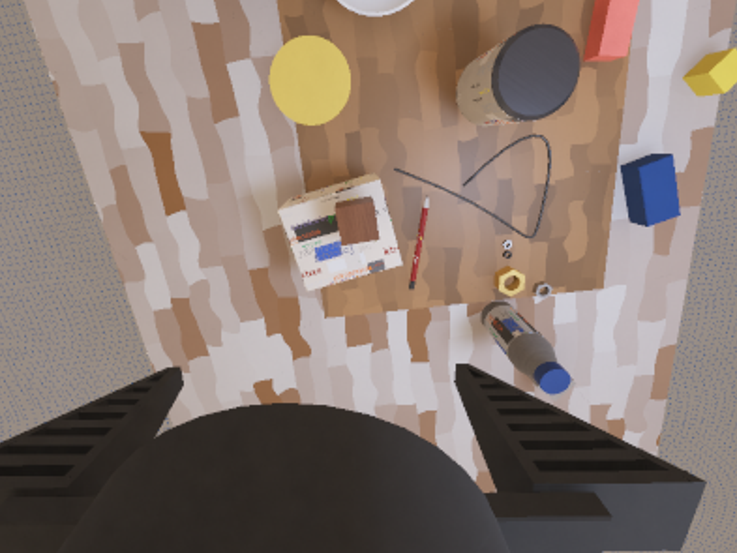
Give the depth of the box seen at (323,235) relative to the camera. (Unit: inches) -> 14.3 inches from the camera.
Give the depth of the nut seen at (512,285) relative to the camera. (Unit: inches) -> 19.0 inches from the camera.
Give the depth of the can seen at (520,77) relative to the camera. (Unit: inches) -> 11.7 inches from the camera.
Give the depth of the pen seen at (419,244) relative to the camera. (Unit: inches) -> 17.8 inches from the camera.
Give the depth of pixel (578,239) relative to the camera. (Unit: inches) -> 18.6 inches from the camera.
